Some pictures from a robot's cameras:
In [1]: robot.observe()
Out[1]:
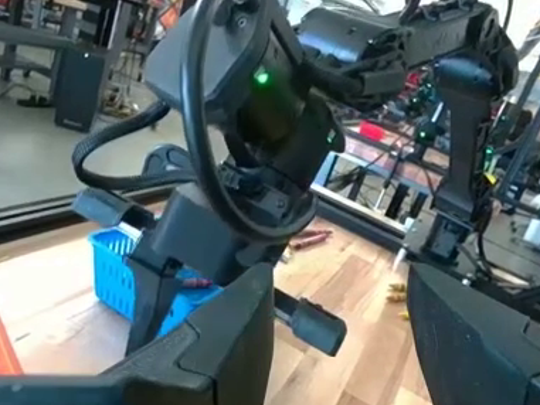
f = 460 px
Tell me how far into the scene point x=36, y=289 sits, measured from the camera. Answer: 38.3 cm
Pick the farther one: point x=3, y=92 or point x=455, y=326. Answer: Point x=3, y=92
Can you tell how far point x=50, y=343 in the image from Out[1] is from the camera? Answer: 33.4 cm
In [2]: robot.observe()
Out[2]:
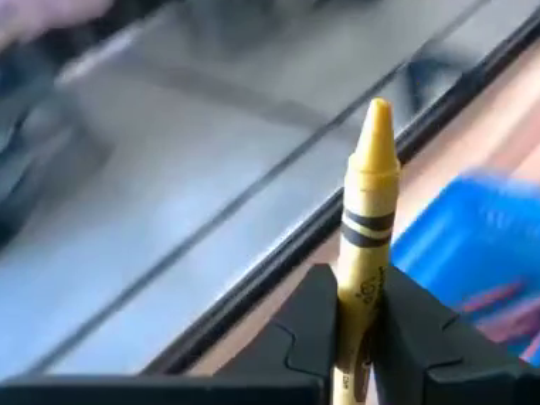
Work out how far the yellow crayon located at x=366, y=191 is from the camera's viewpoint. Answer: 7.5 cm
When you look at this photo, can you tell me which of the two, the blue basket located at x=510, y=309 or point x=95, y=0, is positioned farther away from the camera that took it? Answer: Point x=95, y=0
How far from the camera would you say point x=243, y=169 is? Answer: 223.2 cm
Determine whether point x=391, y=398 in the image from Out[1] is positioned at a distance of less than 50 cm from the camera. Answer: Yes
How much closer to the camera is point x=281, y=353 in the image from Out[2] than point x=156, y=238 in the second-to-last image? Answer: 17.8 cm
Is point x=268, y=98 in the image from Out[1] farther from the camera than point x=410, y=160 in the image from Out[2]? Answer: No
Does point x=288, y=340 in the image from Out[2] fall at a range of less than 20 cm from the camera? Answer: Yes
